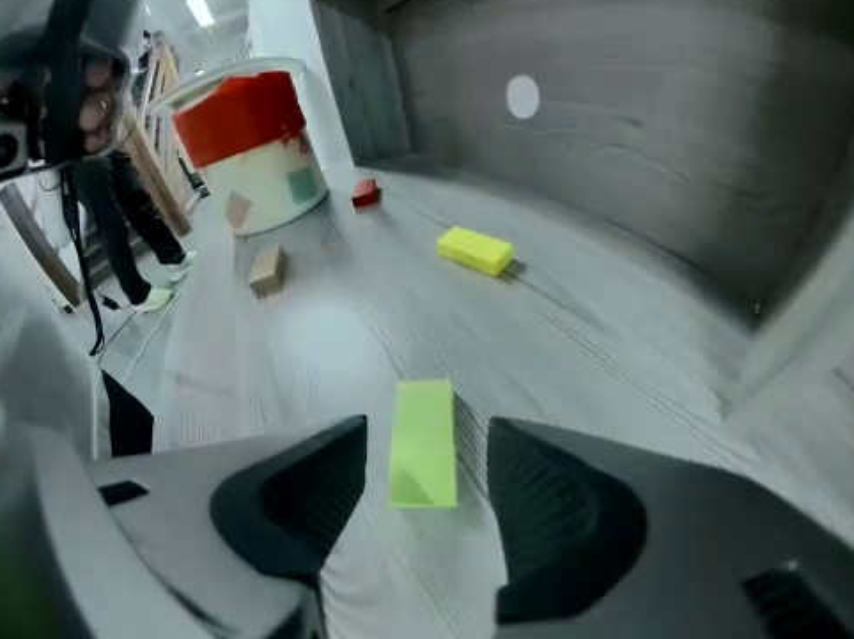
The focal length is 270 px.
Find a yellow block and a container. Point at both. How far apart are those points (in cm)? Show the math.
Yellow block: at (477, 248), depth ≈ 21.7 cm
Container: at (243, 117), depth ≈ 25.4 cm
Gap across the image ≈ 32.0 cm
Depth gap = 25.4 - 21.7 = 3.7 cm
Distance = sqrt(gap across the image^2 + depth gap^2) = sqrt(32.0^2 + 3.7^2) = 32.2 cm
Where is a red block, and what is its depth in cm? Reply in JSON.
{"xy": [367, 192], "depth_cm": 35.1}
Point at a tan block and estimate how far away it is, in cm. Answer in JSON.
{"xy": [270, 271], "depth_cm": 24.1}
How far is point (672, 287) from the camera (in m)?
0.17
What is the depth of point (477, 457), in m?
0.12
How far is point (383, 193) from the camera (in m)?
0.38
